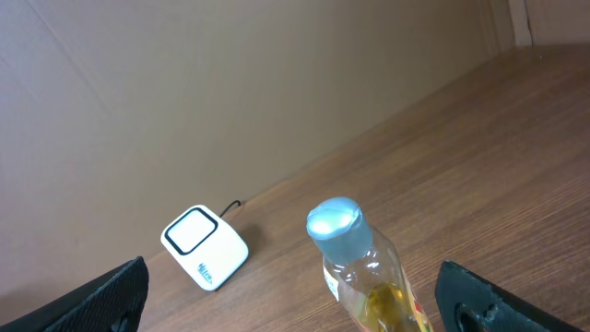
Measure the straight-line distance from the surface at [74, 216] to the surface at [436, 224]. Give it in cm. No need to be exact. 67 centimeters
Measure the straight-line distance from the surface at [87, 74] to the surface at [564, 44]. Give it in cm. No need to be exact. 84 centimeters
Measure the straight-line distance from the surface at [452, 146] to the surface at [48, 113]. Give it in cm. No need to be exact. 69 centimeters
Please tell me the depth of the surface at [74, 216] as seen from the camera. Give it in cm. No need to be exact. 61 centimeters
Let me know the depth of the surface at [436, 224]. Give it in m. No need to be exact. 0.33 meters
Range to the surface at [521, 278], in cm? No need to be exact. 24 centimeters
